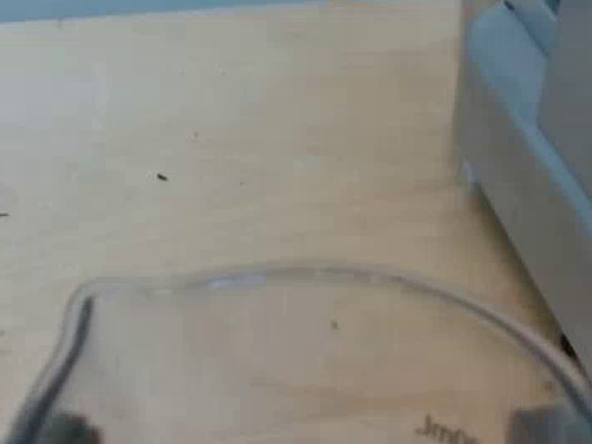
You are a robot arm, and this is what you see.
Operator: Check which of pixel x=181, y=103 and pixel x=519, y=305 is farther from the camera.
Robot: Pixel x=181, y=103
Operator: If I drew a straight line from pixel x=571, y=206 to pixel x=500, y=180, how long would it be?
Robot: ~4.5cm
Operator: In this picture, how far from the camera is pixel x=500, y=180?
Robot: ~27.3cm
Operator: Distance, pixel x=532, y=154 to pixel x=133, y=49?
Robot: ~19.9cm
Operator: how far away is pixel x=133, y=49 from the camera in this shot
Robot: ~39.9cm
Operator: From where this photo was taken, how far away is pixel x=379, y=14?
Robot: ~42.2cm
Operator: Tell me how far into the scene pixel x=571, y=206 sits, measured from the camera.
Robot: ~22.9cm
